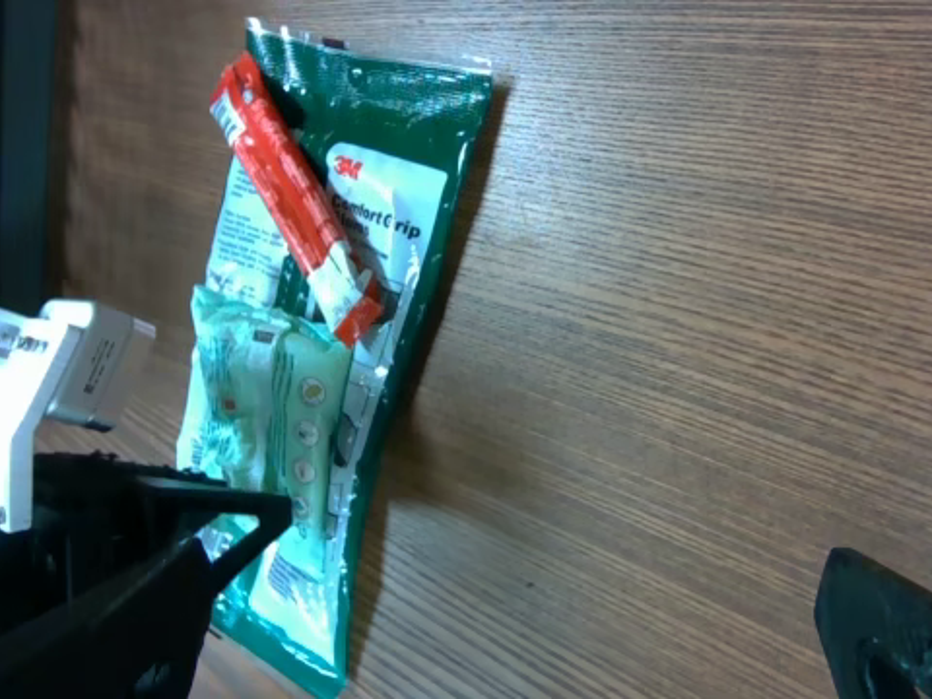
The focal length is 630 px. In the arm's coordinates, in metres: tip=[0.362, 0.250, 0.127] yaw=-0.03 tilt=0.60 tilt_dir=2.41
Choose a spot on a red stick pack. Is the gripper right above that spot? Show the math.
Red stick pack: pixel (241, 107)
Going straight down, the gripper lands at: (700, 432)
Gap right in the image ≈ -0.203 m
Gap up in the image ≈ 0.133 m
Image right, in the arm's axes = (cos(yaw), sin(yaw)) = (cos(-0.03), sin(-0.03)) = (1.000, -0.030)
Image up, in the arm's axes = (-sin(yaw), cos(yaw)) = (0.030, 1.000)
Move = gap right × image right + gap up × image up = -0.203 × (1.000, -0.030) + 0.133 × (0.030, 1.000) = (-0.199, 0.139) m
Goal = tip + move = (0.362, 0.250) + (-0.199, 0.139) = (0.163, 0.389) m
Distance to move = √((-0.199)² + 0.139²) = 0.243 m
Lined up (within 0.02 m)? 0.243 ≥ 0.02, so no
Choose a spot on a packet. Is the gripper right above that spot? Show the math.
Packet: pixel (385, 115)
Going straight down, the gripper lands at: (700, 432)
Gap right in the image ≈ -0.131 m
Gap up in the image ≈ 0.123 m
Image right, in the arm's axes = (cos(yaw), sin(yaw)) = (cos(-0.03), sin(-0.03)) = (1.000, -0.030)
Image up, in the arm's axes = (-sin(yaw), cos(yaw)) = (0.030, 1.000)
Move = gap right × image right + gap up × image up = -0.131 × (1.000, -0.030) + 0.123 × (0.030, 1.000) = (-0.127, 0.127) m
Goal = tip + move = (0.362, 0.250) + (-0.127, 0.127) = (0.235, 0.377) m
Distance to move = √((-0.127)² + 0.127²) = 0.180 m
Lined up (within 0.02 m)? 0.180 ≥ 0.02, so no
